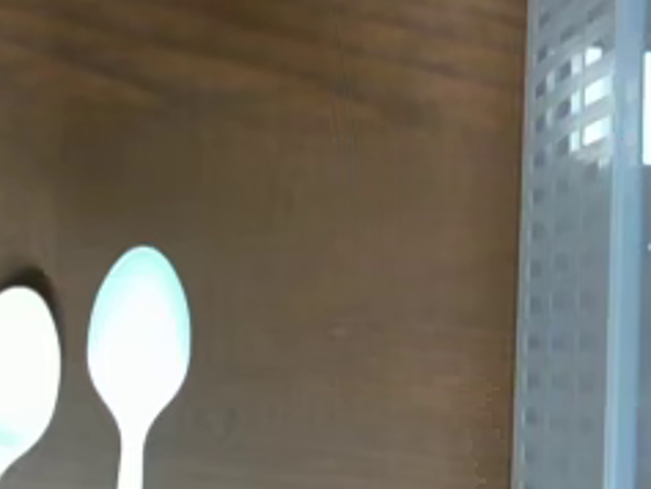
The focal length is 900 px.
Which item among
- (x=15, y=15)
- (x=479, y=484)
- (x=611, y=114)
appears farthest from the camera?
(x=479, y=484)

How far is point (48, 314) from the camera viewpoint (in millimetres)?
303

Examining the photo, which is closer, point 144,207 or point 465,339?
point 144,207

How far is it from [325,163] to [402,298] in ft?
0.19

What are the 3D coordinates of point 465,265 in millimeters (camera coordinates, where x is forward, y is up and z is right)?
(357, -8, 51)

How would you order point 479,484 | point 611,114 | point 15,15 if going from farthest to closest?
point 479,484
point 15,15
point 611,114

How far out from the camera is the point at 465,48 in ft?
1.21

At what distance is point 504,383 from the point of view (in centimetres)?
35.6

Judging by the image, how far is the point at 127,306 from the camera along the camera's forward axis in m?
0.32

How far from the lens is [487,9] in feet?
1.22

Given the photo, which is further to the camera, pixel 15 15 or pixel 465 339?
pixel 465 339

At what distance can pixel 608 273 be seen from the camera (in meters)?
0.28

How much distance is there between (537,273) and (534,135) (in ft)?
0.17

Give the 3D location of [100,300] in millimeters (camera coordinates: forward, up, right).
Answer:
(319, -21, -83)

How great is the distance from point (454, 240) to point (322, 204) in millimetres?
53

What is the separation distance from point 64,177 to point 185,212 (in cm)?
4.7

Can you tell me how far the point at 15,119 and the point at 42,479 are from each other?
13.3cm

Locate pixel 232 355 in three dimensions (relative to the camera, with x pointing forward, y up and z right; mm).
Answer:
(330, -41, -35)

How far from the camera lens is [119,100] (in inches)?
12.99

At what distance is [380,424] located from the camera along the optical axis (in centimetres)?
34.1

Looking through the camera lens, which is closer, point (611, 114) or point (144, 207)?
point (611, 114)

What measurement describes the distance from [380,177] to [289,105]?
4.4cm

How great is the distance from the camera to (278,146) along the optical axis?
13.53 inches
